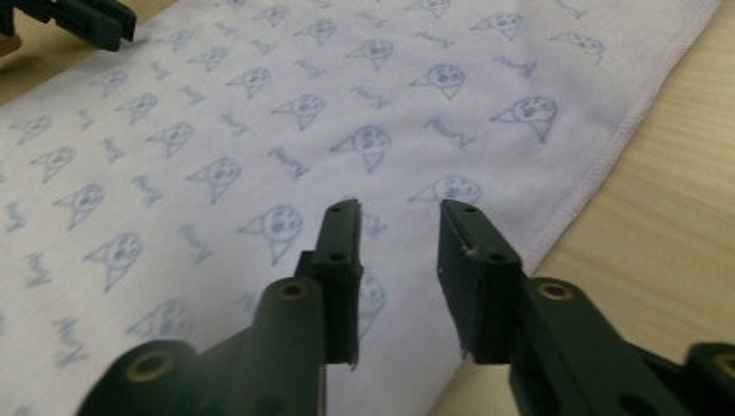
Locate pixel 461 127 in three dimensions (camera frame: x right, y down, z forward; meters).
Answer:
(0.047, -0.040, 0.186)

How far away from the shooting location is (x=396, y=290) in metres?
0.145

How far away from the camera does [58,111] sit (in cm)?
27.6

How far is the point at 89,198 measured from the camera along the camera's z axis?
0.709ft

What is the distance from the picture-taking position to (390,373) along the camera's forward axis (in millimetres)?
134

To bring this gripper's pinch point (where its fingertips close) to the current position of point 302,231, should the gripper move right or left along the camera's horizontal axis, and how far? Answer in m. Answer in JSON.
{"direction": "left", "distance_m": 0.038}

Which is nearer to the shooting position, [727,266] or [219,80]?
[727,266]

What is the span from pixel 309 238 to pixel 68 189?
164 millimetres

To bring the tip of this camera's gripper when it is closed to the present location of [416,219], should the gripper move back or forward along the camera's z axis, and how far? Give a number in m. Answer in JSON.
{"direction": "forward", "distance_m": 0.052}

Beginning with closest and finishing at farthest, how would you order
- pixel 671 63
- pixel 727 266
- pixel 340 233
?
1. pixel 340 233
2. pixel 727 266
3. pixel 671 63

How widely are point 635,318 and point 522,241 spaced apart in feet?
0.144

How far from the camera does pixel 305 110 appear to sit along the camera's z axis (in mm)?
220

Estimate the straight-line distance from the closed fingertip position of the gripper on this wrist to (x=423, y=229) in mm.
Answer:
51

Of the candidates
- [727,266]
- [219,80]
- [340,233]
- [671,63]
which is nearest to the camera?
[340,233]

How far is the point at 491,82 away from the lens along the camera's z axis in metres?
0.201

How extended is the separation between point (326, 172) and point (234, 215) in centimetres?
5.0

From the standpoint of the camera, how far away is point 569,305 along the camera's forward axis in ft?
0.210

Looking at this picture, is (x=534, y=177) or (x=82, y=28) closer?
(x=534, y=177)

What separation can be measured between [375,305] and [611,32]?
0.640ft

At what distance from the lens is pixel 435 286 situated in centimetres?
14.3

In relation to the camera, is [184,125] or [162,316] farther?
[184,125]

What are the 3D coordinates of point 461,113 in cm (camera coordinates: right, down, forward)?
(4.9, -4.9, 19.1)

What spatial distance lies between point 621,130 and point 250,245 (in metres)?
0.177

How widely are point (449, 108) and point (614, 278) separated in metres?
0.108

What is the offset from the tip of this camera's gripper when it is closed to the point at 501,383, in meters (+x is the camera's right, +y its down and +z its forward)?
(0.036, 0.050, 0.013)

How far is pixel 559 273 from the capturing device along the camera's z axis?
14.0cm

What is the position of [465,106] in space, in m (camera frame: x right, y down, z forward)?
(0.051, -0.053, 0.193)
